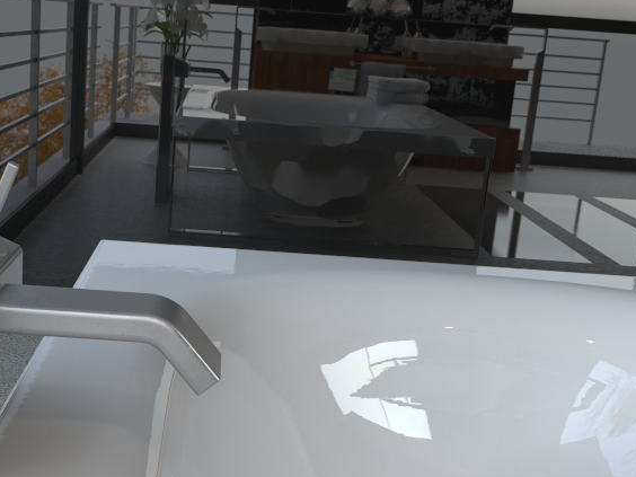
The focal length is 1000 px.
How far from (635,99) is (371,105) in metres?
0.77

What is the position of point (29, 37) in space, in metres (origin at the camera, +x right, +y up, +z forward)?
(-0.83, 0.58, 2.83)

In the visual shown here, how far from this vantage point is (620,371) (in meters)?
1.68

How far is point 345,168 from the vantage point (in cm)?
299

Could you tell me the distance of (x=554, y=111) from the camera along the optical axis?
3005mm

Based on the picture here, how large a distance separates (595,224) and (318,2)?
1062 millimetres

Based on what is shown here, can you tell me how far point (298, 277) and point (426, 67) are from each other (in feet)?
4.74

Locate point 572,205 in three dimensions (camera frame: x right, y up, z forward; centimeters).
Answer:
(75, 10, 307)

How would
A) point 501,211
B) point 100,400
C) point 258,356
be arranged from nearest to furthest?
point 100,400
point 258,356
point 501,211

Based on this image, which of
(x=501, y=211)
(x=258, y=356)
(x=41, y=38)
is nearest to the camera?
(x=258, y=356)

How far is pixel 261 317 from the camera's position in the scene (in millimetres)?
1555

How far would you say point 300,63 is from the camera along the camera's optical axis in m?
2.91

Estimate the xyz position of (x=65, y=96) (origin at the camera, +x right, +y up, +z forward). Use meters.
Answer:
(-0.73, 0.41, 2.87)

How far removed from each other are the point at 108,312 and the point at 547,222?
240 centimetres

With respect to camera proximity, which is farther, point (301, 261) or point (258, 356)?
point (301, 261)

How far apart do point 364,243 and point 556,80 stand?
722 millimetres

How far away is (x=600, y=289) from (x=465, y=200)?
129 centimetres

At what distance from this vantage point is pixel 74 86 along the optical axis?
2.87 meters

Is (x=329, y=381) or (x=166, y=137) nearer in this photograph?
(x=329, y=381)

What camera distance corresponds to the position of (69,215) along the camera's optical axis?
9.67 ft

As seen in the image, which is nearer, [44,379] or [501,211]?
[44,379]

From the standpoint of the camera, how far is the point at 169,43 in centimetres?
287

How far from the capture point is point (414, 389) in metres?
1.67
